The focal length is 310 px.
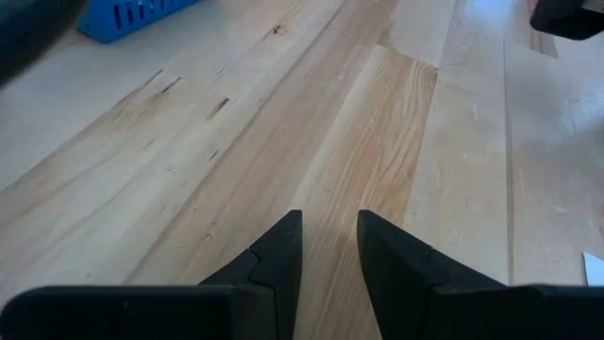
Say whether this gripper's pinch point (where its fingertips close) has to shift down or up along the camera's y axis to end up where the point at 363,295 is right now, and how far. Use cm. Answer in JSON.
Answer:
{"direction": "down", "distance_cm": 2.3}

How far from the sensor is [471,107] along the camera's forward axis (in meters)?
0.184

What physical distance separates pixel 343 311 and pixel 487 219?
80 mm

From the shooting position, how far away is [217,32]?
0.597 ft

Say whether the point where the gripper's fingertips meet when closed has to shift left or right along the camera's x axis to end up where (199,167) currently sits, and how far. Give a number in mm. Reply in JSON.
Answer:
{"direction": "left", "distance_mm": 53}

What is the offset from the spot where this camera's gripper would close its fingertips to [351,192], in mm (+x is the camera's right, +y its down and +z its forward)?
(10, -11, 22)

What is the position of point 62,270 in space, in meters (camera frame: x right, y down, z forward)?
(-0.075, 0.030, 0.094)

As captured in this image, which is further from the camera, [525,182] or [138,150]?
[525,182]

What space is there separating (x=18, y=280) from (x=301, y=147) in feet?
0.352

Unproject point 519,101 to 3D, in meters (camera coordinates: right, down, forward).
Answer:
(0.140, -0.047, 0.197)

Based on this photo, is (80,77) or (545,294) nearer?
(545,294)

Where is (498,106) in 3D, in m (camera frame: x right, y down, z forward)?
(0.122, -0.042, 0.189)

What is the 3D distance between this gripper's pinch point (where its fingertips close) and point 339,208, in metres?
0.017

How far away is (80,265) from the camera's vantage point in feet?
0.314

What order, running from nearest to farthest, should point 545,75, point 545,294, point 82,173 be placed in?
point 545,294 < point 82,173 < point 545,75

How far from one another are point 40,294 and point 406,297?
64 millimetres

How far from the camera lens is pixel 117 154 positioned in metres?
0.122

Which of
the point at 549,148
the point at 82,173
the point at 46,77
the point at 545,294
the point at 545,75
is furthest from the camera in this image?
the point at 545,75

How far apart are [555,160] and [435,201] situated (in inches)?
3.53

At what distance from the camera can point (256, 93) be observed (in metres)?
0.157

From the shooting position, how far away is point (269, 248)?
0.075m

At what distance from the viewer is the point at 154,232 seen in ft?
0.348

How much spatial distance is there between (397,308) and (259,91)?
122 mm

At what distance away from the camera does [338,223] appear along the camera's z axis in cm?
12.1

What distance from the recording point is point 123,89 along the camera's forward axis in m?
0.142

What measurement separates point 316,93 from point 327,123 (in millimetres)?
22

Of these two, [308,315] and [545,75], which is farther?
[545,75]
